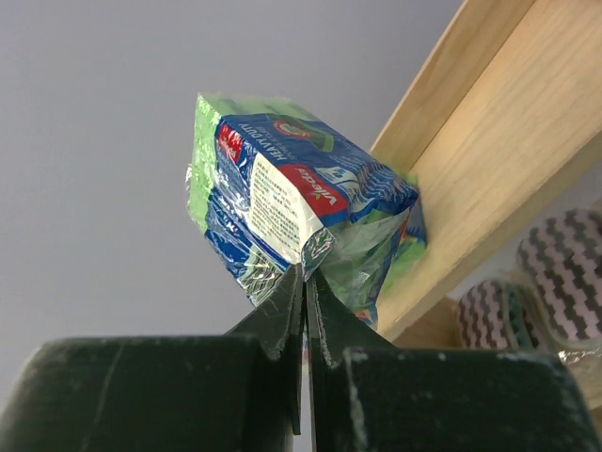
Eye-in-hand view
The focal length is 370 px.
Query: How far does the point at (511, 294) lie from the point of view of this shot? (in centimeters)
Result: about 44.5 centimeters
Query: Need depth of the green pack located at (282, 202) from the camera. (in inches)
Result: about 5.7 inches
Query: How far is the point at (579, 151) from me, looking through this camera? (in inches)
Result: about 8.1 inches
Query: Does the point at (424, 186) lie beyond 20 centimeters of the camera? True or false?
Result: true
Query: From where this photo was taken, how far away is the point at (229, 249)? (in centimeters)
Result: about 18.1 centimeters
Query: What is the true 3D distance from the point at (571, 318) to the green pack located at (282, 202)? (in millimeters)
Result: about 331 millimeters
